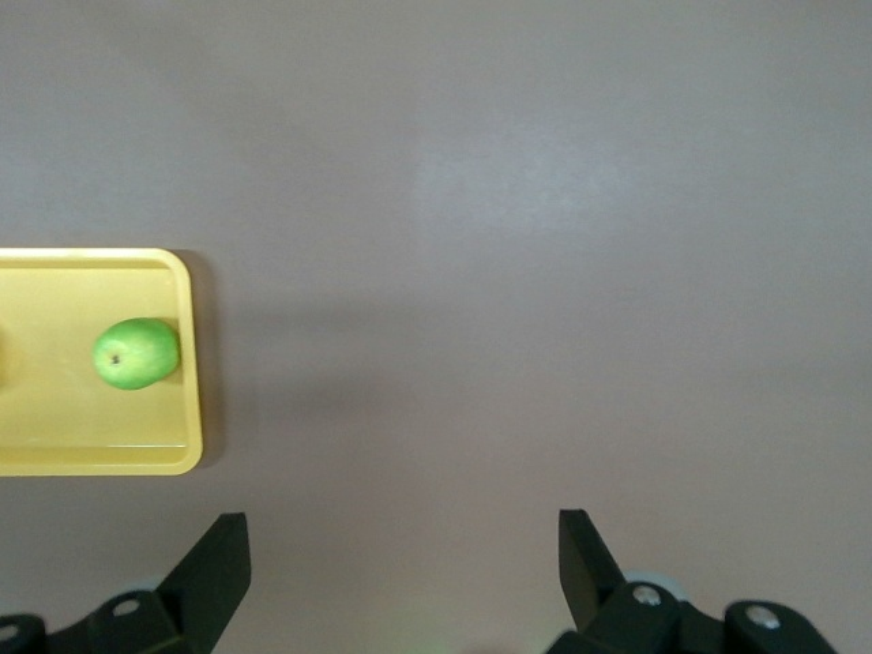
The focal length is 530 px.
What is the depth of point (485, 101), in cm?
57.7
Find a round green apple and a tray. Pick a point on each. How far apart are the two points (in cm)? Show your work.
Round green apple: pixel (134, 353), depth: about 54.8 cm
Tray: pixel (68, 423), depth: about 63.0 cm
Difference in the image plane: about 15.5 cm
Depth difference = 63.0 - 54.8 = 8.2 cm
Total distance = sqrt(difference in the image plane^2 + depth difference^2) = sqrt(15.5^2 + 8.2^2) = 17.5 cm
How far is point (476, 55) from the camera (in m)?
0.568
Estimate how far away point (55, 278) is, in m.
0.600
